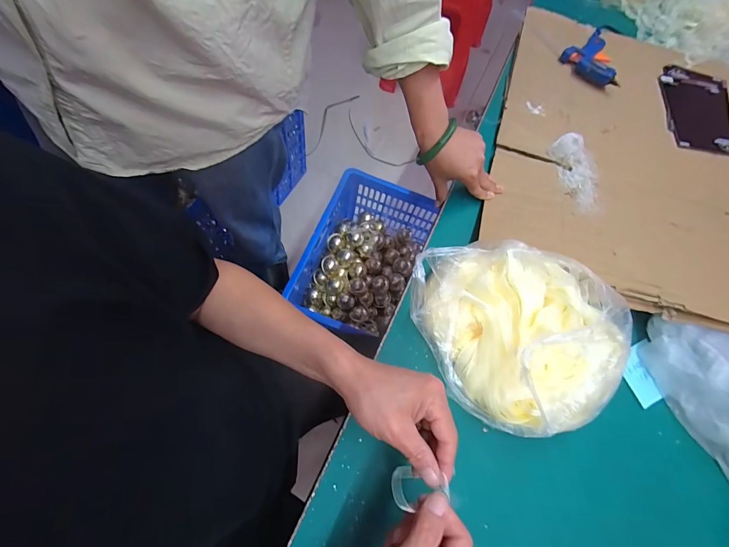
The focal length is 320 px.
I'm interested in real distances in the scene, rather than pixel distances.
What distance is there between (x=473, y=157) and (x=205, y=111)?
0.38 m

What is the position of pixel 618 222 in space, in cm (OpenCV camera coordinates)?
(43.2, -8.7, 54.5)

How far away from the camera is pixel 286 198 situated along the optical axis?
150.1 centimetres

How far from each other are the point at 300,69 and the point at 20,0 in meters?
0.29

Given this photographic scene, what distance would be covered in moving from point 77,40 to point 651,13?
55.28 inches

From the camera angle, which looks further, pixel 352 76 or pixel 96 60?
pixel 352 76

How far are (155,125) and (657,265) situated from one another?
760mm

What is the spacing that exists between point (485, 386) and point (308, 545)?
0.891 feet

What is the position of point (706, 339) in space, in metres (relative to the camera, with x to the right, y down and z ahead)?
(0.482, 0.093, 0.453)

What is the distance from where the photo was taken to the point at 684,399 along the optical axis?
458 millimetres

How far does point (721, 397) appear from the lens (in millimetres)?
429

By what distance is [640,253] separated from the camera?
1.671 feet

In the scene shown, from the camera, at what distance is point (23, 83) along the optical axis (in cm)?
40.7

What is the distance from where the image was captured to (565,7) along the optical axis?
2.969ft

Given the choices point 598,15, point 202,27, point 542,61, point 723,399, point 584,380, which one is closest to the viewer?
point 202,27

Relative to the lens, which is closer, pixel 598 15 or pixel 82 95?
pixel 82 95

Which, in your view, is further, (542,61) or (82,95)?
(542,61)

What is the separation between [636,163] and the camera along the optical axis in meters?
0.63

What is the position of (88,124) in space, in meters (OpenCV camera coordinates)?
(-0.366, -0.198, 0.426)

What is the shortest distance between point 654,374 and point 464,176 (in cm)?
40.6

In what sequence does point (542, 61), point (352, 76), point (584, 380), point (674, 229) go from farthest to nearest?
point (352, 76), point (542, 61), point (674, 229), point (584, 380)

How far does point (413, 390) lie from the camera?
301mm

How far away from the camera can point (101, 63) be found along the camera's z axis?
0.35 m
